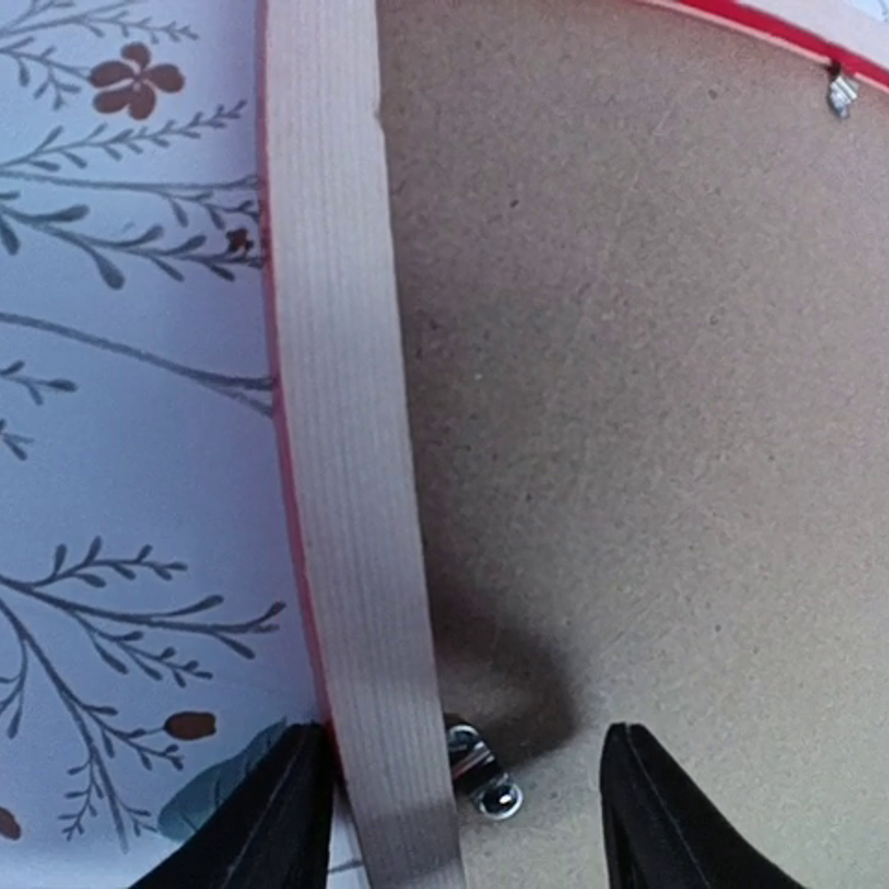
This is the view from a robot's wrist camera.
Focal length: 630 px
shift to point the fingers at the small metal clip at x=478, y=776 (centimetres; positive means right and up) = +0.2, -1.3
